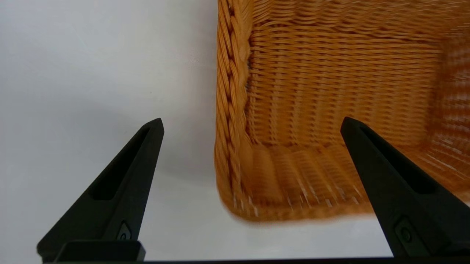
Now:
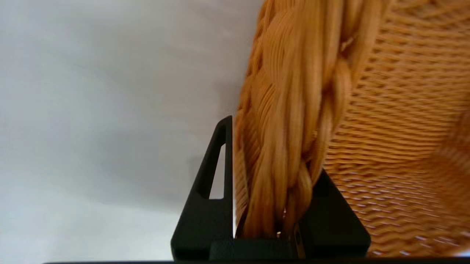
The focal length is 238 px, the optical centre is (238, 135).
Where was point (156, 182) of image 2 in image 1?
[195, 178]
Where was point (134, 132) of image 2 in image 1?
[182, 139]
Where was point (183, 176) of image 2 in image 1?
[213, 175]
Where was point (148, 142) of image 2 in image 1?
[190, 147]
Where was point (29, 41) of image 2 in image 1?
[137, 89]
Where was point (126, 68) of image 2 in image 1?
[180, 100]
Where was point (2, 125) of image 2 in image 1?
[116, 133]
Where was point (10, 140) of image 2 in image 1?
[118, 142]
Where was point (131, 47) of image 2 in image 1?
[182, 88]
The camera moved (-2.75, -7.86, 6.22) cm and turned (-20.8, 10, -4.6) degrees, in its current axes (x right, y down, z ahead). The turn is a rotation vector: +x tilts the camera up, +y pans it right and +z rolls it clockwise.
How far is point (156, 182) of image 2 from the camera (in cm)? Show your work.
In image 1: (195, 178)
Lens distortion: small
With the camera's turn undone = (195, 178) rotated by (20.8, -10, 4.6) degrees = (150, 85)
Disparity in y = 85 − 182 = -97 px
Pixels from centre = 85 − 135 = -50 px
Depth = (focal length × move down − pixels from centre × move ahead) / disparity = (238 × (-7.86) − (-50) × 6.22) / (-97) = (-1870.68 − (-311)) / (-97) = -1559.68 / (-97) = 16.1 cm
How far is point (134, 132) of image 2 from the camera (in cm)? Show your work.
In image 1: (182, 139)
Lens distortion: small
With the camera's turn undone = (182, 139) rotated by (20.8, -10, 4.6) degrees = (133, 39)
Disparity in y = 39 − 132 = -93 px
Pixels from centre = 39 − 135 = -96 px
Depth = (focal length × move down − pixels from centre × move ahead) / disparity = (238 × (-7.86) − (-96) × 6.22) / (-93) = (-1870.68 − (-597.12)) / (-93) = -1273.56 / (-93) = 13.7 cm
